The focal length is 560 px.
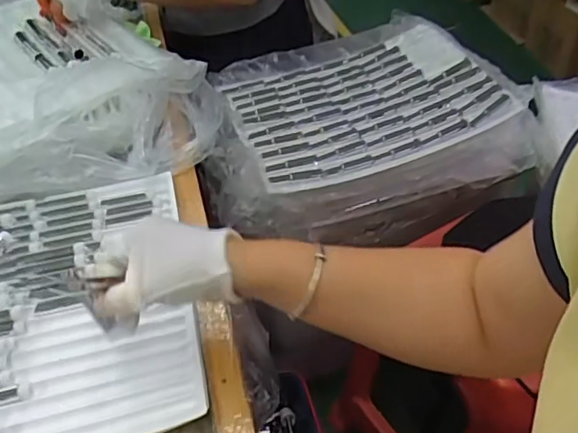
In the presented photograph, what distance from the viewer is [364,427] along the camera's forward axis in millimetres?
1141

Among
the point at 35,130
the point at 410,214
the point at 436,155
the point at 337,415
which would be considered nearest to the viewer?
the point at 35,130

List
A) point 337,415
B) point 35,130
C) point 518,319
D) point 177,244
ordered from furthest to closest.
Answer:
point 337,415 > point 35,130 > point 177,244 > point 518,319

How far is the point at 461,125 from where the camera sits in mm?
866

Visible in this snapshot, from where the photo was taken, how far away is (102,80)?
0.719 meters

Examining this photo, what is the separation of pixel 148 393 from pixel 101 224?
0.726ft

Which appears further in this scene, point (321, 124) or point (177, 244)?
point (321, 124)

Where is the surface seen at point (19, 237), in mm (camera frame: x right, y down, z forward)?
(-287, 22, 598)

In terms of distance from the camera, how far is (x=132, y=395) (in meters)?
0.460

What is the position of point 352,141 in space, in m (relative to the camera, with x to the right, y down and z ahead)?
(0.098, -0.117, 0.868)

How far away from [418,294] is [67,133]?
1.463 feet

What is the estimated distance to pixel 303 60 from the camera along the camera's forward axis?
104.0 cm

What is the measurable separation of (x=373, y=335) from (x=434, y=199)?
56.5 centimetres

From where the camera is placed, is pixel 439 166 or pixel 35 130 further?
pixel 439 166

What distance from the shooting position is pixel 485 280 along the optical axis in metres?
0.391

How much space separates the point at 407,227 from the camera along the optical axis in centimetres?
94.7

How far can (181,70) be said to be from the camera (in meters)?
0.735

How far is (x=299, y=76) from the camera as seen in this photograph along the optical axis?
1.013m

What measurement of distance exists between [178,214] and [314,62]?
0.535 m

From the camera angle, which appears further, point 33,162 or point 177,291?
point 33,162

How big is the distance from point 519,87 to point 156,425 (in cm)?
72.1

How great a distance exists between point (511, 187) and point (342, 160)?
0.359 meters

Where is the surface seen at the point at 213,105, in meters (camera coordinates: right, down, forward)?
(-0.105, -0.156, 0.786)
